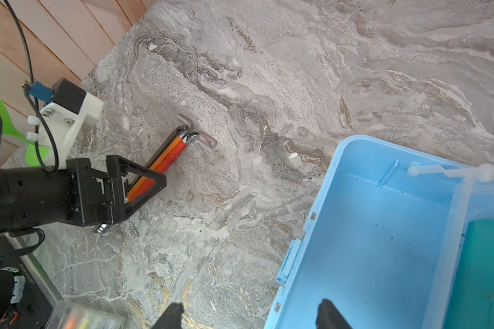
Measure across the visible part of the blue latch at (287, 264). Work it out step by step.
Physical span ≈ 4.5 cm
Opposite edges: (279, 283), (298, 239)
Span in pixels = √((298 − 279)² + (283 − 239)²) = 48 px
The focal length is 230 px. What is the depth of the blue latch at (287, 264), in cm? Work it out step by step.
Depth = focal length × physical span ÷ span in pixels = 230 × 4.5 ÷ 48 = 21.6 cm
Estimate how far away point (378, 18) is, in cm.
38.3
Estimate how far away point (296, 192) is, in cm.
30.5
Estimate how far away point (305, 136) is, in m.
0.33
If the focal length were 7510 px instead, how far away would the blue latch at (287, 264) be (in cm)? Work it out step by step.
Depth = focal length × physical span ÷ span in pixels = 7510 × 4.5 ÷ 48 = 704.1 cm
